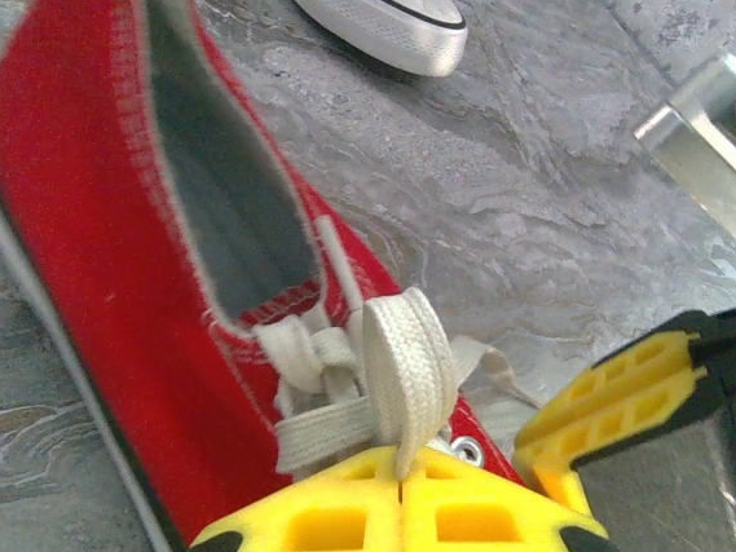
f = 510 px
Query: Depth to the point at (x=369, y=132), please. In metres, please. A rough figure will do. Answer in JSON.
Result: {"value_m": 0.25}
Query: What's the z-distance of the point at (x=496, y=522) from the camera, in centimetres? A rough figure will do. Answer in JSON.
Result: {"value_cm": 7}
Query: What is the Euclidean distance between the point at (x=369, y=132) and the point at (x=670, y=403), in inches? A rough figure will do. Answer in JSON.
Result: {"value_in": 7}
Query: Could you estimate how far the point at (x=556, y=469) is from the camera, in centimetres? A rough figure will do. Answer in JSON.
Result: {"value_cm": 13}
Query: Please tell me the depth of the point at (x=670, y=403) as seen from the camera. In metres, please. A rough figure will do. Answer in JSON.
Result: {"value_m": 0.12}
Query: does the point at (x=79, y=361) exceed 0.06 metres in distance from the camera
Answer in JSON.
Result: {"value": true}
